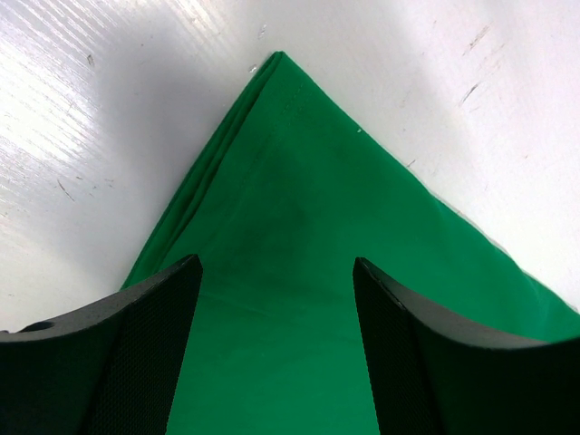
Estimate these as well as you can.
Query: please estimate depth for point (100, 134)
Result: 0.15 meters
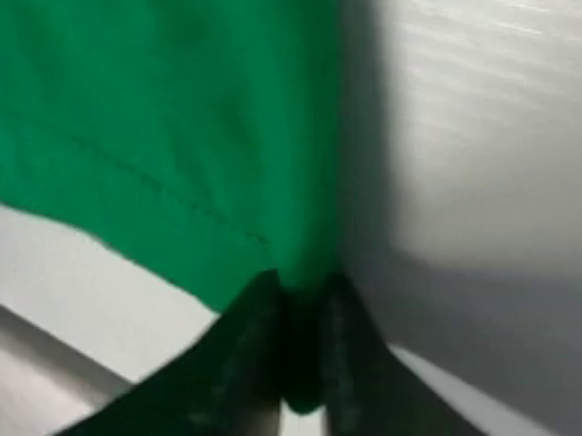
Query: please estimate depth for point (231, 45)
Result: 0.13 meters
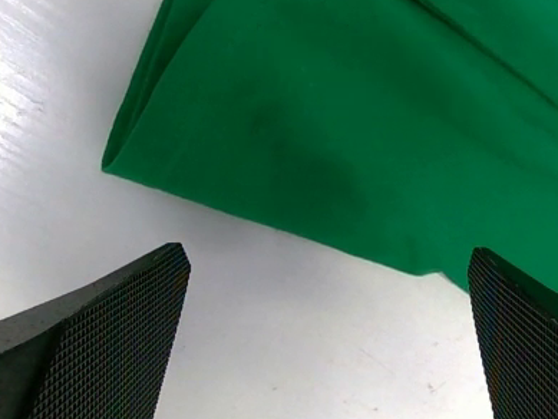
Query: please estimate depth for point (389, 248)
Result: 0.26 meters
